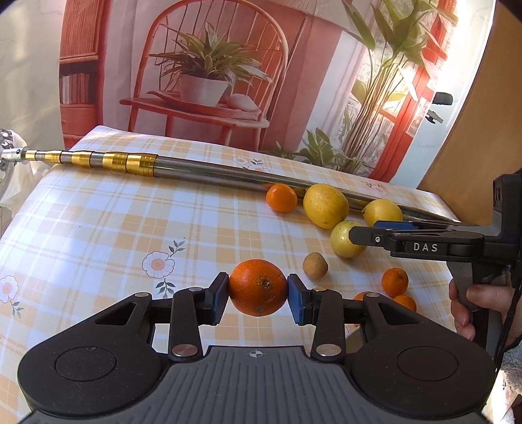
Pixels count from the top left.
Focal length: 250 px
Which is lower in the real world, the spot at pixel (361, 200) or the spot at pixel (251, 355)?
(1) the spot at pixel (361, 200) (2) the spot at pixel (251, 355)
(1)
